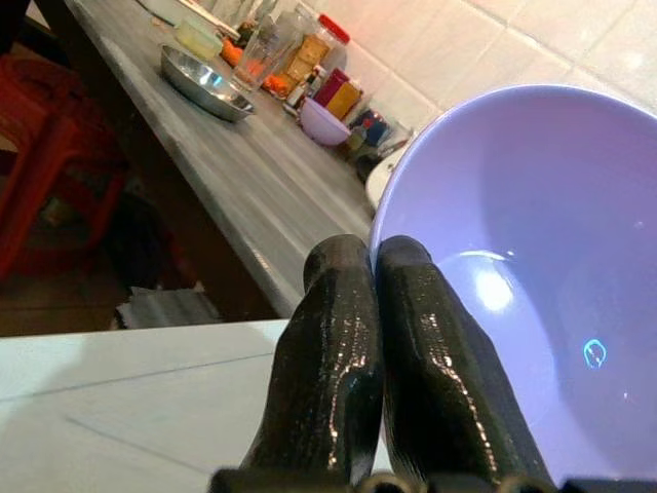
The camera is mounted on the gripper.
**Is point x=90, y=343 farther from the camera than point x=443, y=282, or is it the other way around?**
point x=90, y=343

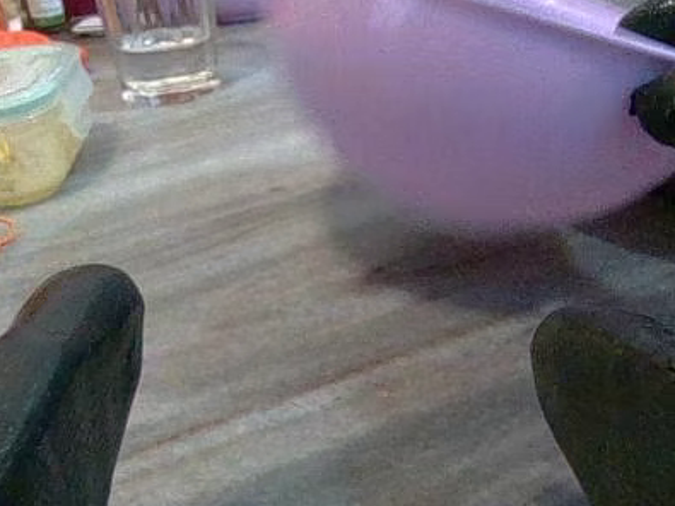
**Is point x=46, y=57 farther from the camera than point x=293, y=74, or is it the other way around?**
point x=46, y=57

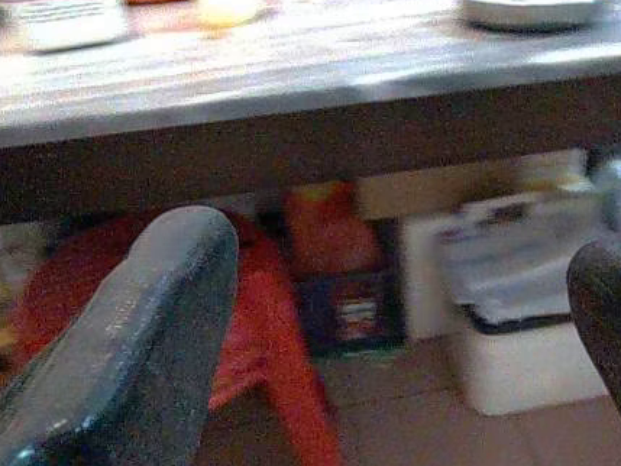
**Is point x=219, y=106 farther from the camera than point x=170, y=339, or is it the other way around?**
point x=219, y=106

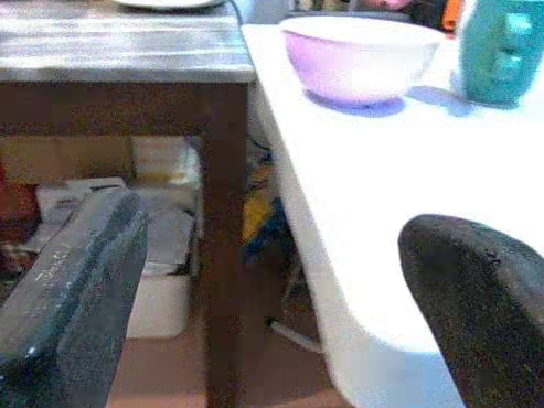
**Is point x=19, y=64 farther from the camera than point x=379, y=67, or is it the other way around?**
point x=19, y=64

